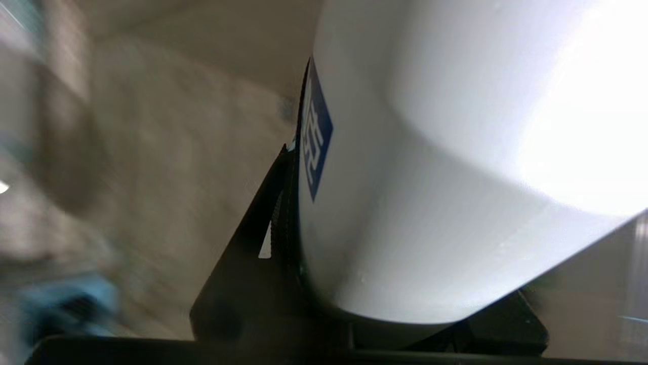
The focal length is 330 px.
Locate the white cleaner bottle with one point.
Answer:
(455, 177)

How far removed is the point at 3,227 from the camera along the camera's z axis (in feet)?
1.52

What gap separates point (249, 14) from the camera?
14.30 inches

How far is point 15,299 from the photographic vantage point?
45.2 cm

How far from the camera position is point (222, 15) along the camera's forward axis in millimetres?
375

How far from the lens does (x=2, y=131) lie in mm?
458
